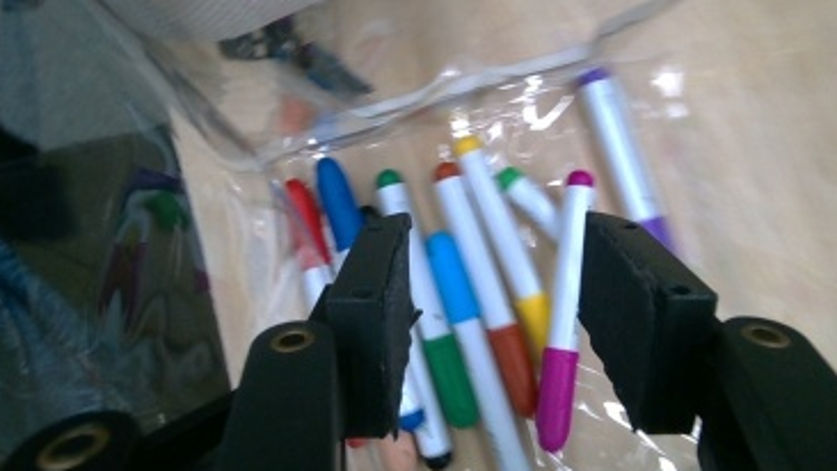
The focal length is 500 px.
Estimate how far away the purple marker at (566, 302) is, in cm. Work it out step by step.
Actual size ≈ 14.1 cm
Edges: (550, 451), (581, 172)
Size in the image = sqrt((581 - 550)^2 + (451 - 172)^2) = 281 px
Depth = focal length * actual size / size in the image = 500 * 14.1 / 281 = 25.1 cm
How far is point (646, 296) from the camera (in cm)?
7.3
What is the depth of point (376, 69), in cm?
27.9
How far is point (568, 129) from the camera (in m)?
0.28
